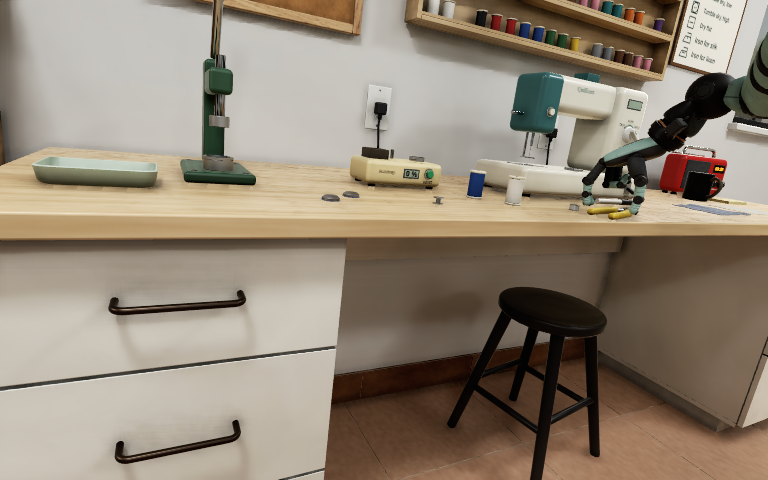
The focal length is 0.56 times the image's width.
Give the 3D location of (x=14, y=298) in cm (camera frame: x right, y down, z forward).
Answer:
(-39.2, 6.2, 46.5)

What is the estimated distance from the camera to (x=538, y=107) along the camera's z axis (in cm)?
102.5

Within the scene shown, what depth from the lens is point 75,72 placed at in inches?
35.77

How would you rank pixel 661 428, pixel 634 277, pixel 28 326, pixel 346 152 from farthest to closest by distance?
pixel 634 277 > pixel 661 428 > pixel 346 152 > pixel 28 326

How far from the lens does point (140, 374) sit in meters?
0.543

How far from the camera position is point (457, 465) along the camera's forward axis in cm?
121.5

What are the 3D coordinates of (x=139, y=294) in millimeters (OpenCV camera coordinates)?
(-289, 64, 517)

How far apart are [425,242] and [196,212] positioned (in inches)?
36.49

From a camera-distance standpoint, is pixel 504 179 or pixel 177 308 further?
pixel 504 179

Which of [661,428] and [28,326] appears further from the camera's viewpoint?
[661,428]

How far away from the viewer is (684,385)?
1.578 metres

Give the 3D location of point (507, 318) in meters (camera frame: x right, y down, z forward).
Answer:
(0.355, 0.225, 1.256)

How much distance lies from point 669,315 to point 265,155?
1535 mm

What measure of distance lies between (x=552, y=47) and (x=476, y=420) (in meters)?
1.195

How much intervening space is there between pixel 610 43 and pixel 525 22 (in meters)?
0.426

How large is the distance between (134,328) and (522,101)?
947 millimetres

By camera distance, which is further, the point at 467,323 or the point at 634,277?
the point at 634,277

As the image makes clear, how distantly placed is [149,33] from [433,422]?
129.6 centimetres

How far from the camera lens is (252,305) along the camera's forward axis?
1.910 feet

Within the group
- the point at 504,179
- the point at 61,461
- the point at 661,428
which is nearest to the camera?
the point at 61,461

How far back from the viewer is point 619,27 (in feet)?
4.764

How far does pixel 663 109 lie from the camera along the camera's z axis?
173.9cm

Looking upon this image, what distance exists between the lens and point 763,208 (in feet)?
5.028
